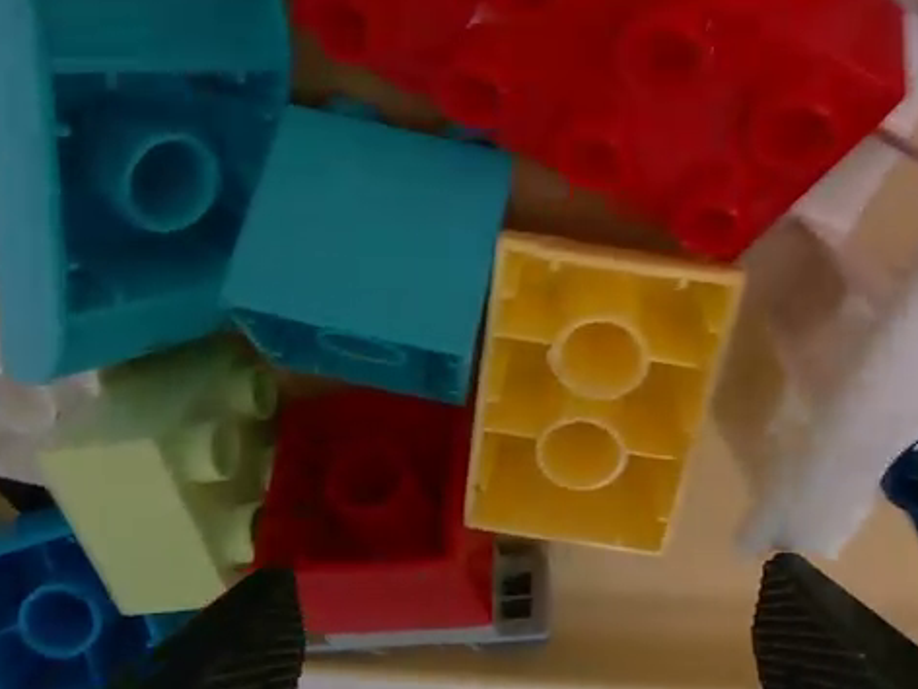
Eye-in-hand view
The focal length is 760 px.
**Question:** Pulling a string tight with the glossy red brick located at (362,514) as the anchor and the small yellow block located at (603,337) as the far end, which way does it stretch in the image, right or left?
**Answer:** right

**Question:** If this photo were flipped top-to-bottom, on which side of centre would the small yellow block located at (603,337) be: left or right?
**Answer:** right

